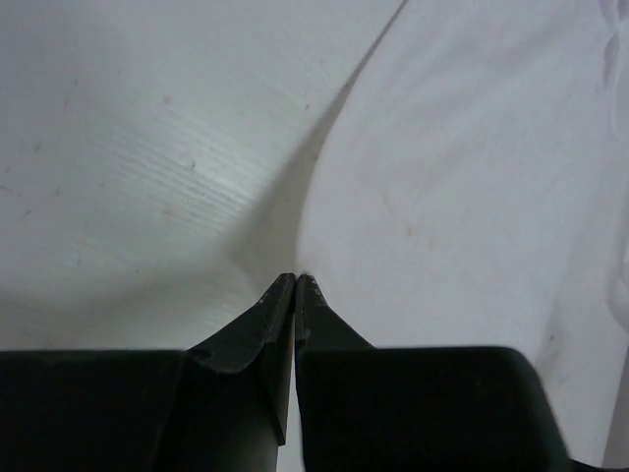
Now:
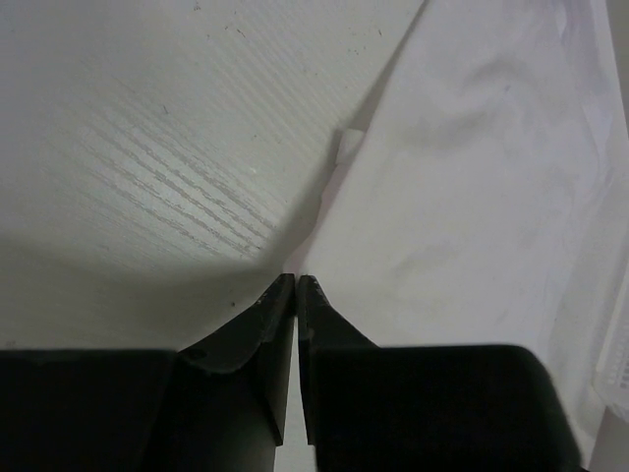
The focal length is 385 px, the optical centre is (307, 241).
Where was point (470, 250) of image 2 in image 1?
[490, 105]
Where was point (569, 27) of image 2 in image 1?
out of view
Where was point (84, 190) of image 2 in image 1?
out of view
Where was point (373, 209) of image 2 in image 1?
[405, 48]
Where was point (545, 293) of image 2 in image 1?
[565, 167]
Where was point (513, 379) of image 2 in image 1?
on the gripper
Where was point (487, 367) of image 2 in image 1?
on the gripper
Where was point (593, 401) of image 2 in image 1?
[624, 295]
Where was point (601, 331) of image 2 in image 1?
[627, 224]
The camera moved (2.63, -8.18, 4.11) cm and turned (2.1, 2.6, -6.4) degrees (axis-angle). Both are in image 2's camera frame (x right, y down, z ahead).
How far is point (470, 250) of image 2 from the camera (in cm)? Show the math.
Same point in image 1: (490, 105)
Lens distortion: small
Corrected for the turn = (490, 105) rotated by (-2.1, -2.6, 6.4) degrees = (480, 143)
Parallax in y = 143 - 250 = -107 px
Pixels from centre = 143 - 241 = -98 px
Depth = (focal length · move down - pixels from centre · move ahead) / parallax = (385 · (-8.18) - (-98) · 4.11) / (-107) = (-3149.3 - (-402.78)) / (-107) = -2746.52 / (-107) = 25.7 cm
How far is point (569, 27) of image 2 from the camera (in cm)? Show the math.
Same point in image 1: out of view, so can't triangulate
Depth by eye ≈ 30.4 cm
